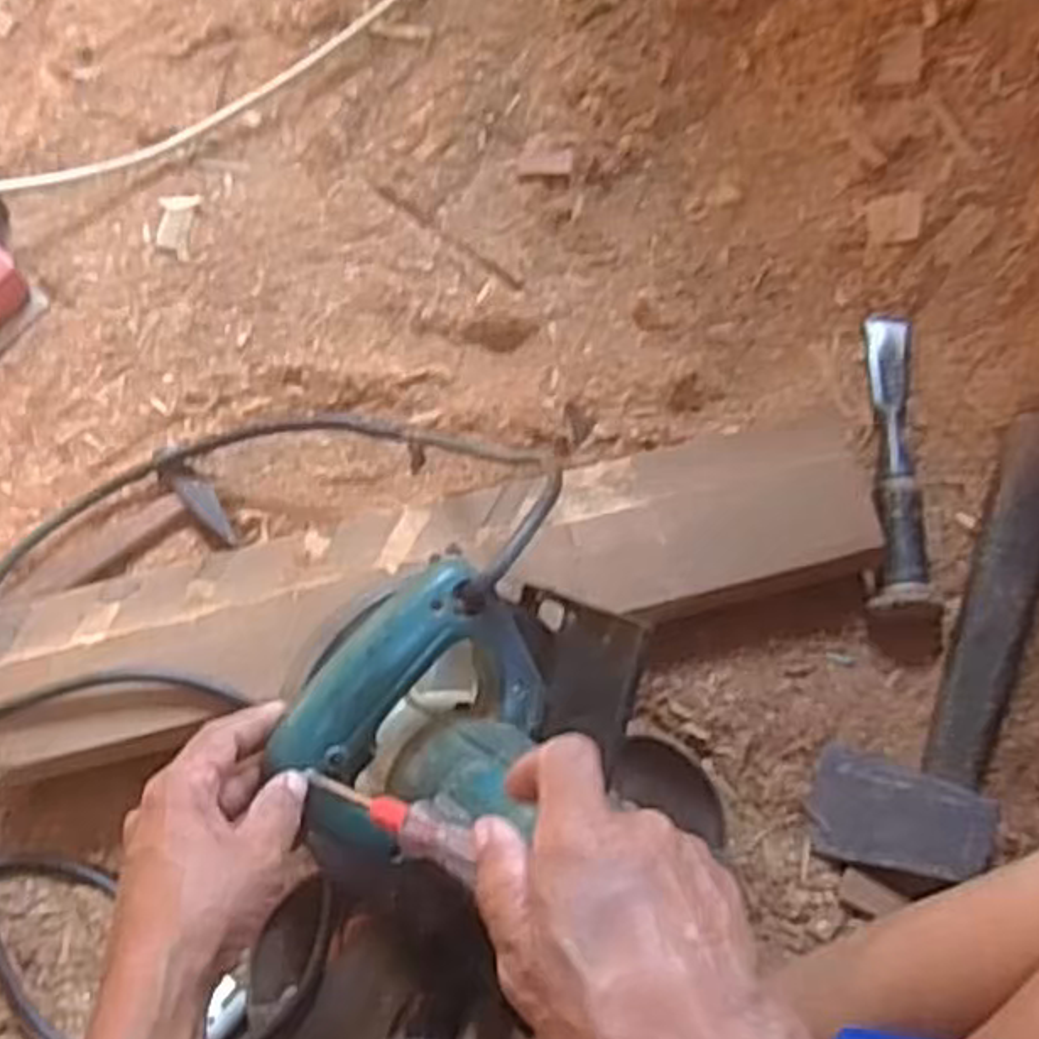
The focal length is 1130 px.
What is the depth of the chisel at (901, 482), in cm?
81.2
